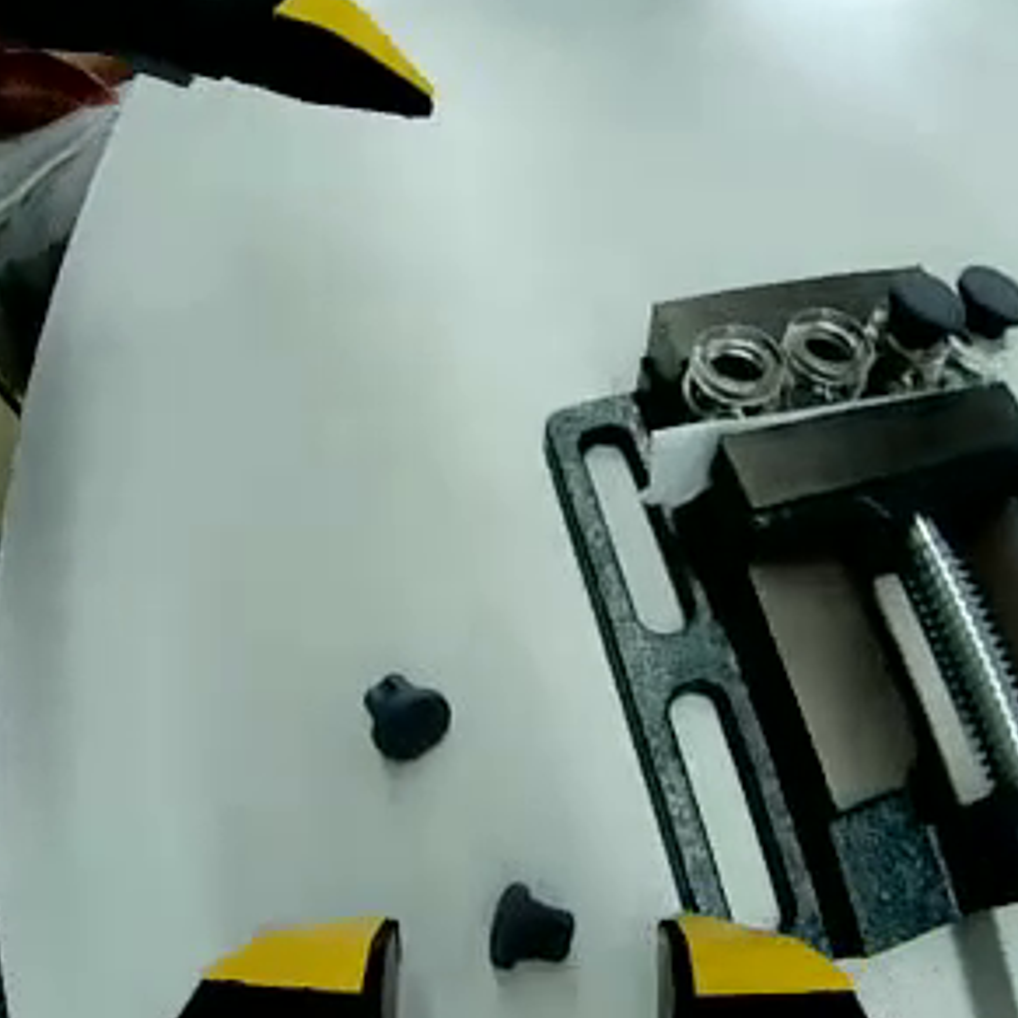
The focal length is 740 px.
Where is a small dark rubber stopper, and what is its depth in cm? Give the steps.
Position in the image: (411, 715)
Endpoints: (387, 676), (425, 751)
Size in the image = sqrt((425 - 387)^2 + (751 - 676)^2) = 84 px
Actual size: about 1.9 cm
Depth = focal length * actual size / size in the image = 740 * 1.9 / 84 = 16.7 cm
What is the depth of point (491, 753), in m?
0.165
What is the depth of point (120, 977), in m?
0.147
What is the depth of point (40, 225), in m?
0.658
